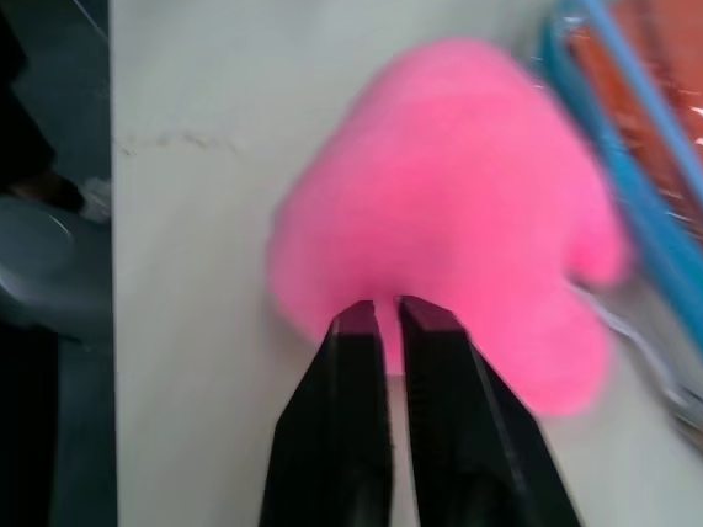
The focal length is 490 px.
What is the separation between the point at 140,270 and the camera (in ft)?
0.540

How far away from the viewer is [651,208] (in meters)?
0.131

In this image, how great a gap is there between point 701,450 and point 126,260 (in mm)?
179

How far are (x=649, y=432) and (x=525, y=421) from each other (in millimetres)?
79

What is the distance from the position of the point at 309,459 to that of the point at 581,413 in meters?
0.085

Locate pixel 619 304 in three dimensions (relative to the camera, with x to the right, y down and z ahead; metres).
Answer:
(0.074, 0.011, 0.135)

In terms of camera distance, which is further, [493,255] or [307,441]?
[493,255]

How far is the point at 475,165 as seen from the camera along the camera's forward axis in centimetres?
11.2

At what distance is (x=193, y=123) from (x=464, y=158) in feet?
0.425

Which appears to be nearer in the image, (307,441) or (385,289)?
(307,441)

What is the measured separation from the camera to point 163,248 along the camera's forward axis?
0.553 ft

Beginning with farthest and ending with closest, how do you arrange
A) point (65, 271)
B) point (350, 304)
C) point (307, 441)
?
point (65, 271) > point (350, 304) > point (307, 441)

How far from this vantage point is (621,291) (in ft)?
0.445

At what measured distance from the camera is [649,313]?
135mm

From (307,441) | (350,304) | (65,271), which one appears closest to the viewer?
(307,441)

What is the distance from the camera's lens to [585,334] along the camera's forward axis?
11.6cm

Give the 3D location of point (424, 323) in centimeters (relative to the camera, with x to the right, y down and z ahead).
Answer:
(1.2, 1.0, 8.0)

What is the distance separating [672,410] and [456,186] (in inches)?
3.27

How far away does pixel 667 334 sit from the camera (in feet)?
0.435

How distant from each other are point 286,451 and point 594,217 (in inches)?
4.00

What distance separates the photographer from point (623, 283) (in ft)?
0.447

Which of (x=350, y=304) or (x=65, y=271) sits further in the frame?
(x=65, y=271)

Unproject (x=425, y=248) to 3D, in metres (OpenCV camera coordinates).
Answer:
(0.016, -0.003, 0.105)
